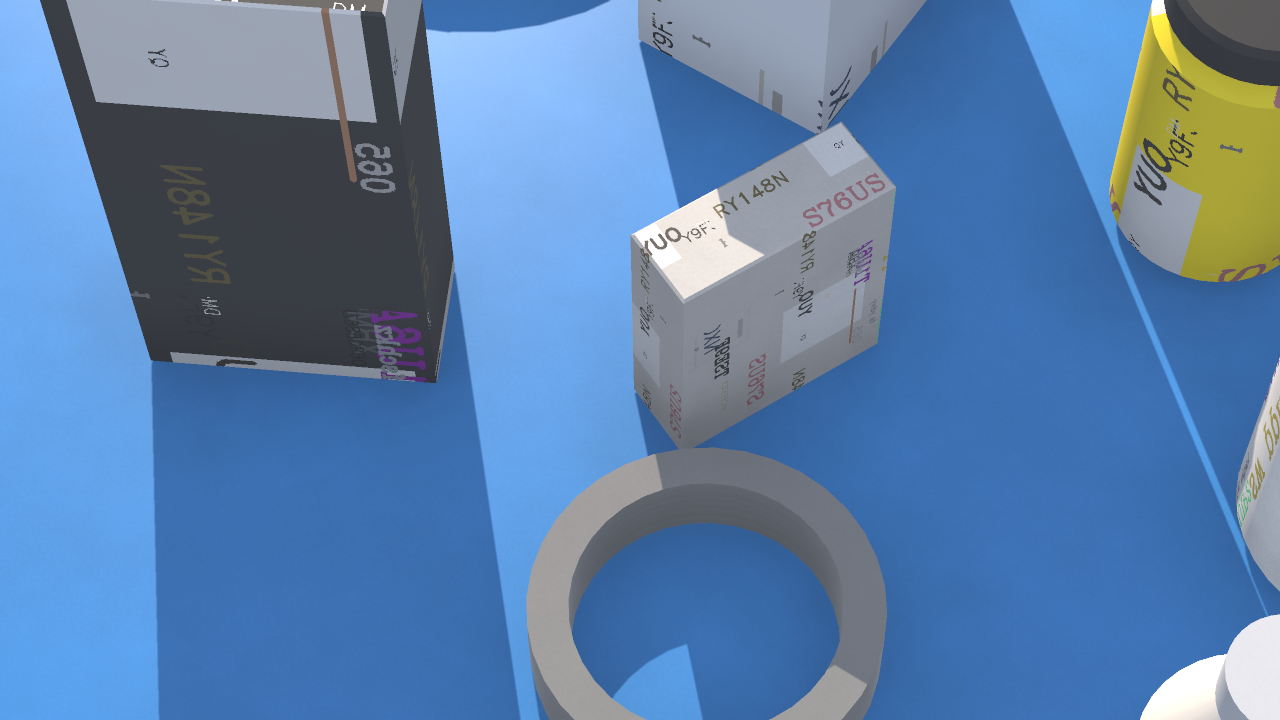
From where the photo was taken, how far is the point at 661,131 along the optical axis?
0.89m

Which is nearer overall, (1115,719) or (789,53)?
(1115,719)

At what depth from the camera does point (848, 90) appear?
88.6 cm

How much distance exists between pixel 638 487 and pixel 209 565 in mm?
126

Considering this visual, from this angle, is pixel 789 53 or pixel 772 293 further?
pixel 789 53

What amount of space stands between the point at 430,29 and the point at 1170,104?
248 millimetres

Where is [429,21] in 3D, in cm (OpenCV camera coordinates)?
(-6.8, -10.9, 91.0)

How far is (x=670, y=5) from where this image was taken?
2.880 feet

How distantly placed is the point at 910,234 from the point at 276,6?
0.823 feet

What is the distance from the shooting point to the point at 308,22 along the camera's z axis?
0.69m

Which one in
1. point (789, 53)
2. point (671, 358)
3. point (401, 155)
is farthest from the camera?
point (789, 53)

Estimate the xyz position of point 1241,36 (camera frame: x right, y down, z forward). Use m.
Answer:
(0.162, -0.087, 0.760)

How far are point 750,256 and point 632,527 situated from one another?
0.09 m

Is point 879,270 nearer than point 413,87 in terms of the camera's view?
No

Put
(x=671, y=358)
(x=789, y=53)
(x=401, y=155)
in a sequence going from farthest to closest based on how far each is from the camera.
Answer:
1. (x=789, y=53)
2. (x=671, y=358)
3. (x=401, y=155)

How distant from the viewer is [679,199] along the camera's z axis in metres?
0.87

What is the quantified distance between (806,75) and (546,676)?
0.21 m

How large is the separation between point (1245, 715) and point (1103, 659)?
0.594ft

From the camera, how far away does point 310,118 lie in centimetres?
72.8

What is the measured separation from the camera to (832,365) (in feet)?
2.75

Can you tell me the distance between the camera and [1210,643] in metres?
0.79

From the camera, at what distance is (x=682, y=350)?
77.6 centimetres

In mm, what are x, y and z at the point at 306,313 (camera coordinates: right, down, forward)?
(-96, -13, 812)
